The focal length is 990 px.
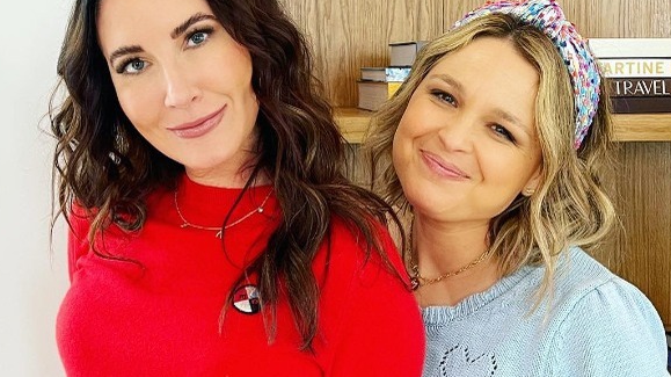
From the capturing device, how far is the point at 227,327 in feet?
3.97

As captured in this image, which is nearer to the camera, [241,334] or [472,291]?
[241,334]

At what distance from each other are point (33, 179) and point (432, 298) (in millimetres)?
706

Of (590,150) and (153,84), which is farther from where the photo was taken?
(590,150)

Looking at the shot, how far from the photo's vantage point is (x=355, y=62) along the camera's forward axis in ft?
6.45

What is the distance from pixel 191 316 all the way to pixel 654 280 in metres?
1.16

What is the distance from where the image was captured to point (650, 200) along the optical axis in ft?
6.60

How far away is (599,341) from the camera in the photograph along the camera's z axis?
50.1 inches

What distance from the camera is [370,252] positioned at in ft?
4.07

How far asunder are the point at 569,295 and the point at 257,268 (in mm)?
420

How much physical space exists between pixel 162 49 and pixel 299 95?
0.20 meters

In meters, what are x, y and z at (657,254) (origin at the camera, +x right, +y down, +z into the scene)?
(0.67, 0.14, 2.02)

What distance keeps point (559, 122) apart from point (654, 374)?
358 millimetres

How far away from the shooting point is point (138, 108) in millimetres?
1242

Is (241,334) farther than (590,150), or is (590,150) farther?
(590,150)

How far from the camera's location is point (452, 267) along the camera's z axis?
1.49 metres

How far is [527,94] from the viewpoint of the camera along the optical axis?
1.35 meters

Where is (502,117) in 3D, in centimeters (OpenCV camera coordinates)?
(23, -10, 135)

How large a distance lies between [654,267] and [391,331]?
39.9 inches

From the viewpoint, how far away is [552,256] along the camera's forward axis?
1389 mm

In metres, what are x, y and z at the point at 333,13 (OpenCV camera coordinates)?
(0.00, -0.34, 1.95)
